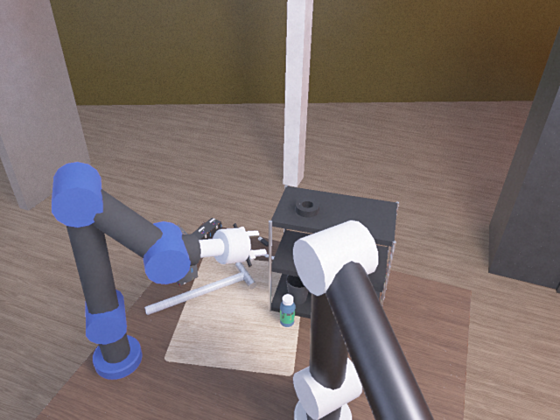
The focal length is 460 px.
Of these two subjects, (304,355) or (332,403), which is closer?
(332,403)

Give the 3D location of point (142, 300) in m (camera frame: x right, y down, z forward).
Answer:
(-0.424, 0.279, 1.428)

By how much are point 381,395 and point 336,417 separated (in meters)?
0.426

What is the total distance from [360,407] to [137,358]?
0.588 metres

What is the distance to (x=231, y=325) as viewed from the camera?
1356 millimetres

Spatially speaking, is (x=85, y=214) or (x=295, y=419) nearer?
(x=85, y=214)

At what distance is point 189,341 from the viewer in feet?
4.281

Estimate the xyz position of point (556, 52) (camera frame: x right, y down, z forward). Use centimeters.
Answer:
(126.4, -72.3, 212.5)

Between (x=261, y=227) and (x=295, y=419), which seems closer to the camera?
(x=295, y=419)

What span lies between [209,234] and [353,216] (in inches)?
24.40

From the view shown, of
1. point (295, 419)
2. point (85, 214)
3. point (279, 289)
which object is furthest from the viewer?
point (279, 289)

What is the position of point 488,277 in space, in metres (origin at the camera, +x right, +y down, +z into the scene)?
(1.120, 0.364, 2.490)

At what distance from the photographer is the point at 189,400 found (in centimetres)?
116.0

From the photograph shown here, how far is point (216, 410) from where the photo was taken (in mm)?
1139

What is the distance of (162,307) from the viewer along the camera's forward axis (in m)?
1.384

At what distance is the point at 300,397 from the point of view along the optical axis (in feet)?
3.390

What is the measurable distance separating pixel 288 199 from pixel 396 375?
0.680 meters

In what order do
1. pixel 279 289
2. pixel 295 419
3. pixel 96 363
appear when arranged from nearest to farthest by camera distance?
pixel 295 419 < pixel 96 363 < pixel 279 289

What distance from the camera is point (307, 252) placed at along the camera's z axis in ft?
2.611

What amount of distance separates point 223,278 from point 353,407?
1.896ft

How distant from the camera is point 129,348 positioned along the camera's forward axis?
1223 millimetres

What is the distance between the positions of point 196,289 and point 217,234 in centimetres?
39.0

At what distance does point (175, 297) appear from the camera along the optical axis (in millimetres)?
1407
